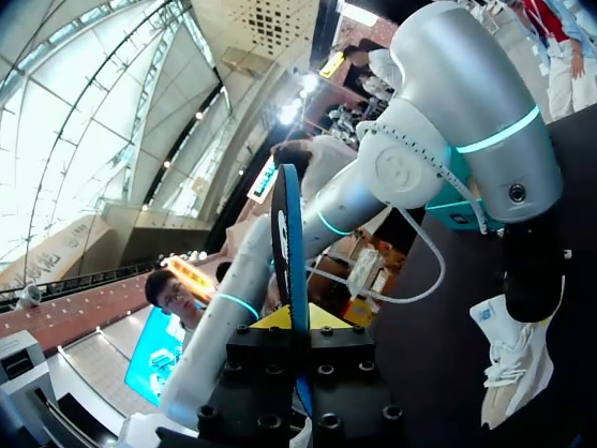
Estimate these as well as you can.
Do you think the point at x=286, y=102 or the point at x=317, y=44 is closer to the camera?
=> the point at x=317, y=44
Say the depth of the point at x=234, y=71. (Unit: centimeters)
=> 521 cm
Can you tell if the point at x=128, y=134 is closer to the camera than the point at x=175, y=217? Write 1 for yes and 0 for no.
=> 1
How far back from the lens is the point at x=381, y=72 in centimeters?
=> 171 cm
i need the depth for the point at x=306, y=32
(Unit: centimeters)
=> 475 cm
